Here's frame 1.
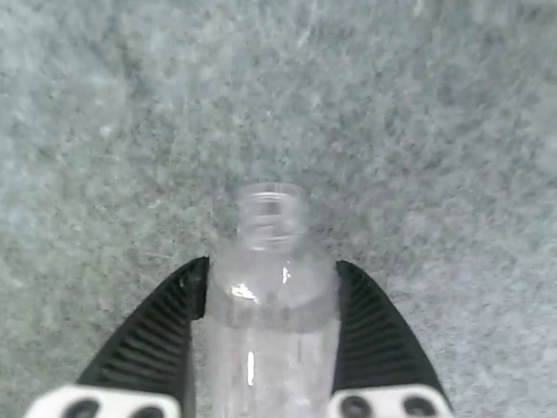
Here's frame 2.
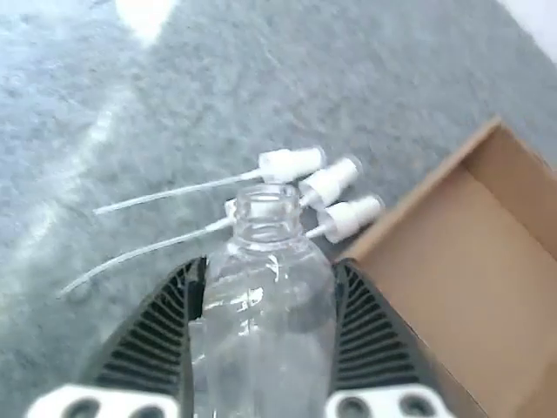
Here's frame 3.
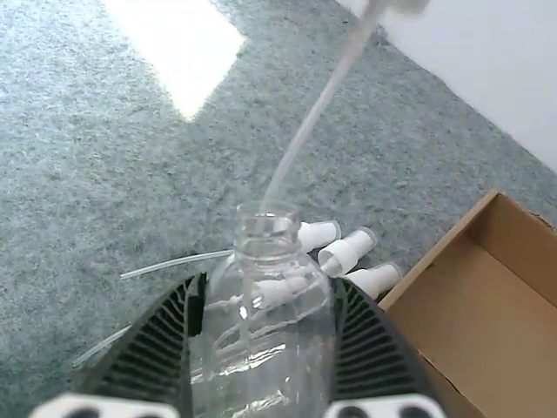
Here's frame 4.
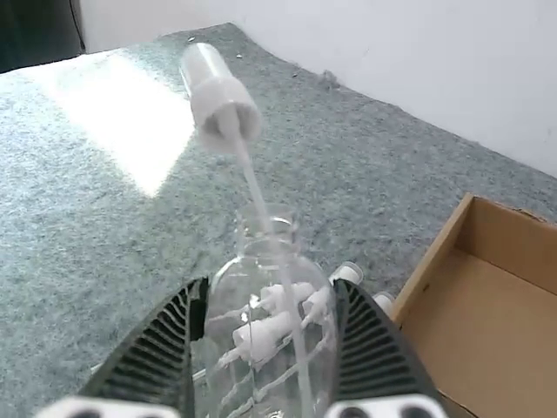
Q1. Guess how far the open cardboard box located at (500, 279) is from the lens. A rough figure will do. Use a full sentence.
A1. The photo places the open cardboard box located at (500, 279) at a depth of 0.34 meters.

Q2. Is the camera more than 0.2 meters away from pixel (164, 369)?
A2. No.

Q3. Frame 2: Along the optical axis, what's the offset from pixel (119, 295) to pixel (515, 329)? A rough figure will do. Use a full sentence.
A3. Behind pixel (119, 295), at a greater camera distance, sits pixel (515, 329), by 0.06 meters.

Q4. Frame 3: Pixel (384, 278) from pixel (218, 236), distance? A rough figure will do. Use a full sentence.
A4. A string stretched from pixel (384, 278) to pixel (218, 236) would measure 0.12 meters.

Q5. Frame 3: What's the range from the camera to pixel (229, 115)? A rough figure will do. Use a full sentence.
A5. Relative to the camera, pixel (229, 115) sits at a depth of 0.34 meters.

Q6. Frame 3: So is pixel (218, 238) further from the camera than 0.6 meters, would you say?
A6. No.

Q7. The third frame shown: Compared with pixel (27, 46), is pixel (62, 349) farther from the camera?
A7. No.

